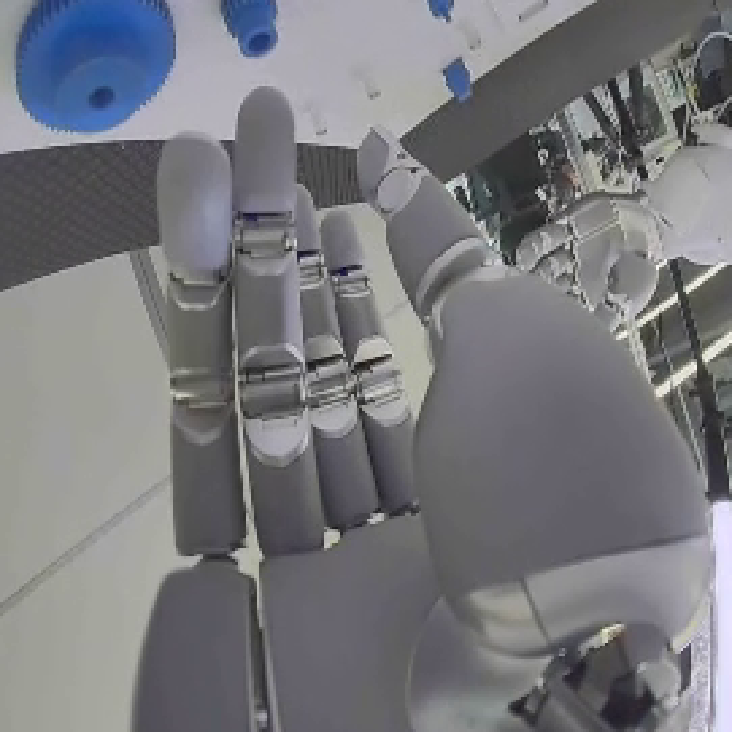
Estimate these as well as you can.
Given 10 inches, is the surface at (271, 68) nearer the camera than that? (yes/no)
Yes.
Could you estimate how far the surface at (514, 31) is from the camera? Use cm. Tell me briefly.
The surface at (514, 31) has a depth from the camera of 22.6 centimetres.
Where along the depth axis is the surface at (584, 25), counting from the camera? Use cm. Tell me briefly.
The distance between the lens and the surface at (584, 25) is 26.0 centimetres.
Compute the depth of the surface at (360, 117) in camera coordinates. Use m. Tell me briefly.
The estimated depth of the surface at (360, 117) from the camera is 0.280 metres.
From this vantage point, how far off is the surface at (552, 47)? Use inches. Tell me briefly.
Along the camera's viewing axis, the surface at (552, 47) is 11.3 inches out.
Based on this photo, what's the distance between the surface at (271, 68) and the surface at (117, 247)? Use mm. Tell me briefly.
Measured in 3D, the distance from the surface at (271, 68) to the surface at (117, 247) is 194 millimetres.
